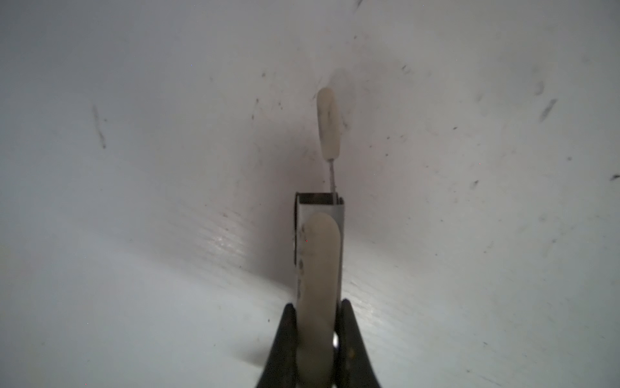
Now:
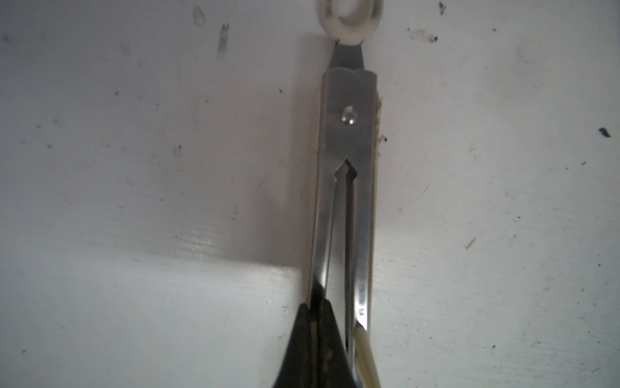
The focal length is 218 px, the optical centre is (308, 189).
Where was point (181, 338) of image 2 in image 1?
[391, 348]
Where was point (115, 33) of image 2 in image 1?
[477, 83]
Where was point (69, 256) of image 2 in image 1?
[349, 247]
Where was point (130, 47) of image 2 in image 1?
[482, 96]
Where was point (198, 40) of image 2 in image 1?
[531, 104]
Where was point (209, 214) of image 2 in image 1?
[470, 243]
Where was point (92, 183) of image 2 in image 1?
[399, 192]
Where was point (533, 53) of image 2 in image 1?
out of view
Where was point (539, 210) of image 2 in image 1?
out of view
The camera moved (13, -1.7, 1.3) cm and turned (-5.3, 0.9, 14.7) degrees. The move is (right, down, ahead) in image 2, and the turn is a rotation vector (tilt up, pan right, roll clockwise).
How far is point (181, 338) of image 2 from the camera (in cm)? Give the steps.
In image 1: (391, 348)
Lens distortion: small, but non-square pixels can throw off triangulation
Depth ≈ 11.5 cm
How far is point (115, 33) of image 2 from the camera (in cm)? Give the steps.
In image 1: (477, 83)
Lens distortion: small, but non-square pixels can throw off triangulation
Depth ≈ 7.9 cm
